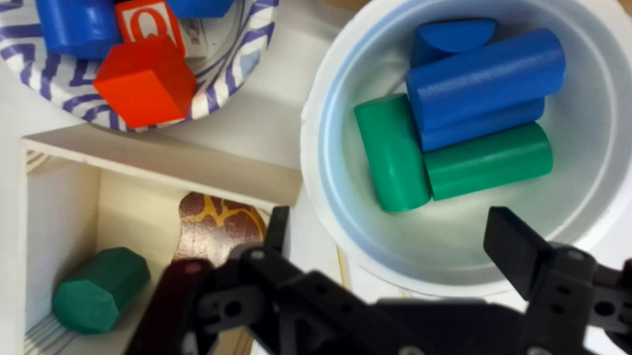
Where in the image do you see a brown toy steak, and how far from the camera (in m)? (217, 227), 0.233 m
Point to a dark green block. (99, 291)
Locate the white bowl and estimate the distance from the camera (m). (316, 148), 0.169 m
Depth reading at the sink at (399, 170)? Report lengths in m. Sink not visible.
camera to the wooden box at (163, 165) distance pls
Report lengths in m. 0.184 m.
